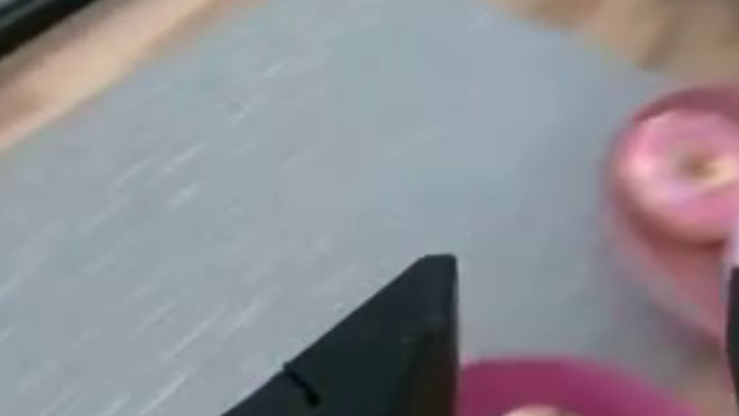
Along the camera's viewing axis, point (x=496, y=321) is 49cm out.
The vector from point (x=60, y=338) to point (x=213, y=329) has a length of 7cm.
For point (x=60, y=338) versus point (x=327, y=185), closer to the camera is point (x=60, y=338).
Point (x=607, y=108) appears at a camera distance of 61cm.
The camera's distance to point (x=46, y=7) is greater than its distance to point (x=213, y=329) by 14cm.
